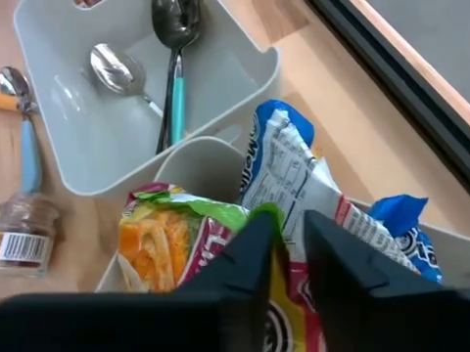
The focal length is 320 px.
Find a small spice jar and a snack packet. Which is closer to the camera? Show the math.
Small spice jar: pixel (17, 247), depth ~ 21.6 cm
Snack packet: pixel (287, 180), depth ~ 12.8 cm
Comparison: 12.8 < 21.6
Answer: snack packet
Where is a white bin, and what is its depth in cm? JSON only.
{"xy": [102, 125], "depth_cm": 27.8}
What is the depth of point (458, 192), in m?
0.202
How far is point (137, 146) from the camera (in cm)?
26.4
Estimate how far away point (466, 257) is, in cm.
14.8
